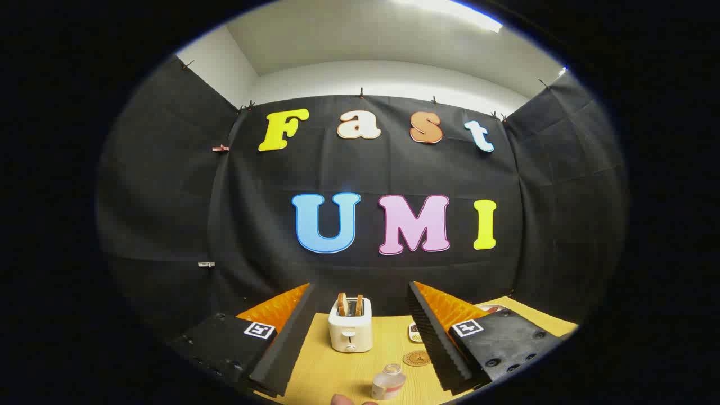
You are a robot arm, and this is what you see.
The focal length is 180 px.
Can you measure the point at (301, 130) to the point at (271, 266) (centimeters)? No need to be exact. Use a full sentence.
The point at (301, 130) and the point at (271, 266) sit about 79 centimeters from each other.
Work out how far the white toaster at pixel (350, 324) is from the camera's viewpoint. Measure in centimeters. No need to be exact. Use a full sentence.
The distance between the lens and the white toaster at pixel (350, 324) is 38 centimeters.
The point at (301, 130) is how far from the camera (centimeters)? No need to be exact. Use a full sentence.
In camera coordinates, the point at (301, 130) has a depth of 86 centimeters.
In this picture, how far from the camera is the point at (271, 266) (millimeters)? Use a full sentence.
Seen from the camera, the point at (271, 266) lies at a depth of 715 millimeters.
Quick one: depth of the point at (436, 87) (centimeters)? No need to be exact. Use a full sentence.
The camera sees the point at (436, 87) at a depth of 104 centimeters.
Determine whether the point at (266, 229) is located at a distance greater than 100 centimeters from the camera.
no
